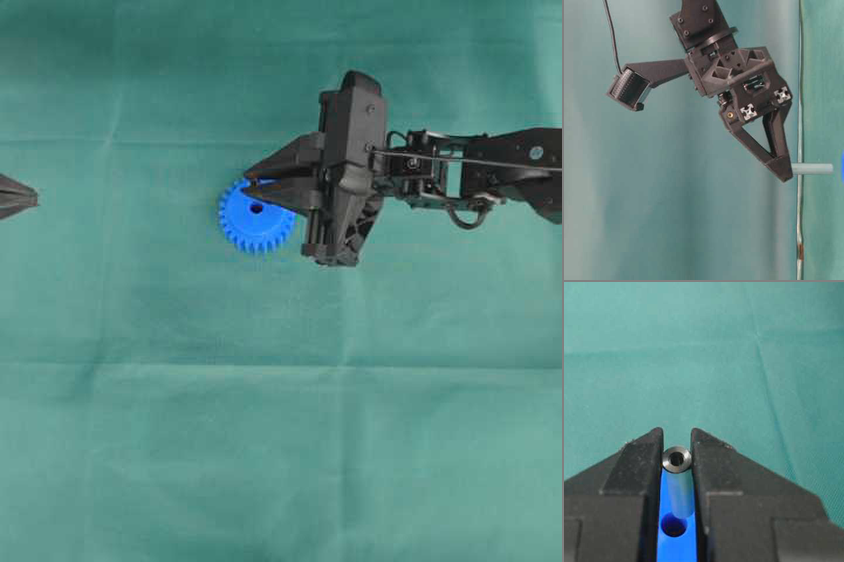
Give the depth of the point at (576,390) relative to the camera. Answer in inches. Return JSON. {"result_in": 12.4}
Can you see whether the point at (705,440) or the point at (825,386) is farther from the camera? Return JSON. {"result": "point at (825,386)"}
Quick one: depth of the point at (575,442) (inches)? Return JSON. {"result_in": 11.5}
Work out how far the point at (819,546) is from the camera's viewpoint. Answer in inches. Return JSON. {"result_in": 3.2}
